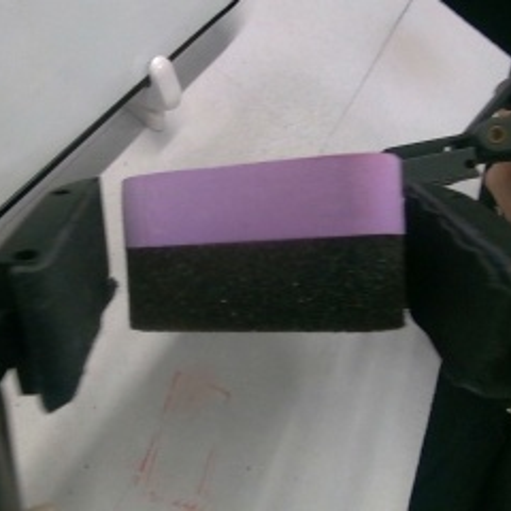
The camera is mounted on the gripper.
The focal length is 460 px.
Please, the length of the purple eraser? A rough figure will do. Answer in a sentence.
Tip to tip, the purple eraser measures about 0.05 meters.
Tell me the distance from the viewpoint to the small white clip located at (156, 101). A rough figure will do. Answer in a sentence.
The distance between the lens and the small white clip located at (156, 101) is 0.20 meters.
